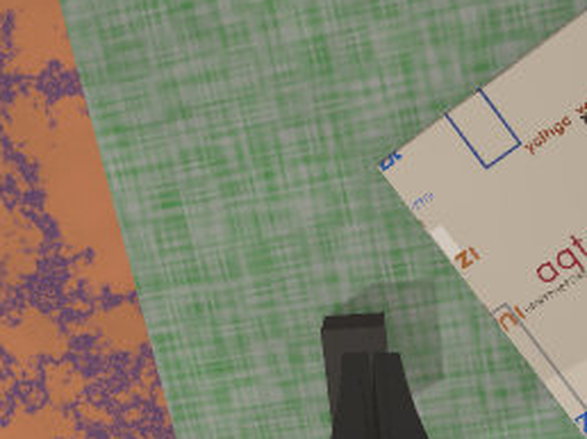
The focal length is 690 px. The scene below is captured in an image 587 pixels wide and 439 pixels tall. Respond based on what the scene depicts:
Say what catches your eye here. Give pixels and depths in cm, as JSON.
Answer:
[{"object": "block", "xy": [349, 340], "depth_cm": 32.5}]

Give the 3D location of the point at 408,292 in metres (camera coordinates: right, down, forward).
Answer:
(0.056, 0.034, 0.332)

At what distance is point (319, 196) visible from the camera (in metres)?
0.327

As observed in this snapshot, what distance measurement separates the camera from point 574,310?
311mm

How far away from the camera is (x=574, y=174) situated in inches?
11.62

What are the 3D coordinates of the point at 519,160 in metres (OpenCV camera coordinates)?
(0.101, -0.026, 0.298)

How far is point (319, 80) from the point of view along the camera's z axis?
0.313m

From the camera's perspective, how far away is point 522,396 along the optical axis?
1.103 ft

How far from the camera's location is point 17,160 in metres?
0.348

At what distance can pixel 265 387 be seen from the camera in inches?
14.06

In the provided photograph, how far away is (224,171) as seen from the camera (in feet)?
1.089
